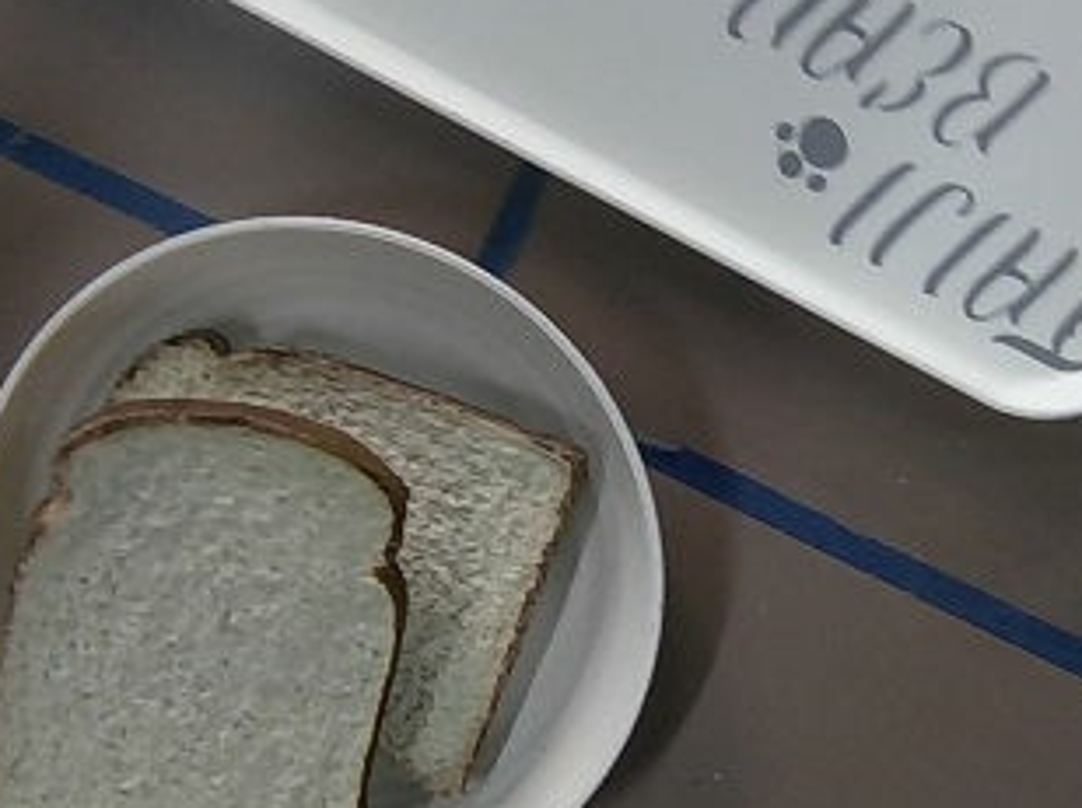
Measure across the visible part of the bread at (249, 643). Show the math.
Real span ≈ 10.2 cm
Endpoints: (11, 607), (395, 665)
Apparent span = √((395 - 11)² + (665 - 607)²) = 388 px
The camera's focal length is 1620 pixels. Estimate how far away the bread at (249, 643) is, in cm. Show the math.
Depth = focal length · real span / apparent span = 1620 · 10.2 / 388 = 42.6 cm
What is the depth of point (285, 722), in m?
0.444
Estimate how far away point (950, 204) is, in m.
0.439
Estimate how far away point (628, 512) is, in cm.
44.5
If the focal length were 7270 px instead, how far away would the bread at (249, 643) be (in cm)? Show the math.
Depth = focal length · real span / apparent span = 7270 · 10.2 / 388 = 191.1 cm
